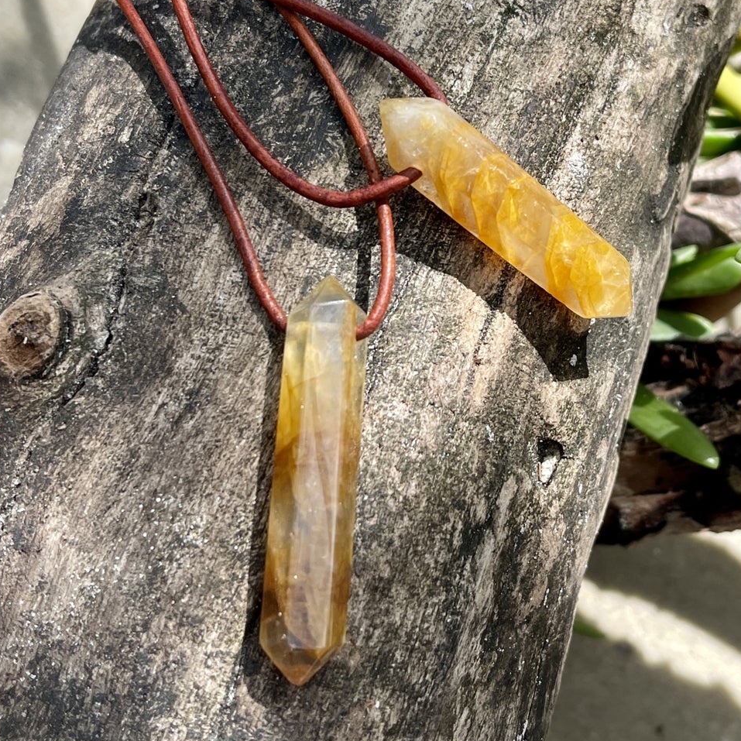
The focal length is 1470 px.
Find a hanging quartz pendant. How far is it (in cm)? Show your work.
Location: (315, 483)
Edge pixels: (298, 684), (328, 279)
Size in pixels = √((328 - 298)² + (684 - 279)²) = 406 px
Real size ≈ 4.5 cm
Distance from the camera = focal length × real size / size in pixels = 1470 × 4.5 / 406 = 16.3 cm
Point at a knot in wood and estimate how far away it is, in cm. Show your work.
Location: (27, 337)
Edge pixels: (1, 375), (52, 296)
Size in pixels = √((52 - 1)² + (375 - 296)²) = 94 px
Real size ≈ 1.0 cm
Distance from the camera = focal length × real size / size in pixels = 1470 × 1.0 / 94 = 15.6 cm
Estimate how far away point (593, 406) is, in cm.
18.1
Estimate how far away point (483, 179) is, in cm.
17.1
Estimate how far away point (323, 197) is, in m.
0.171
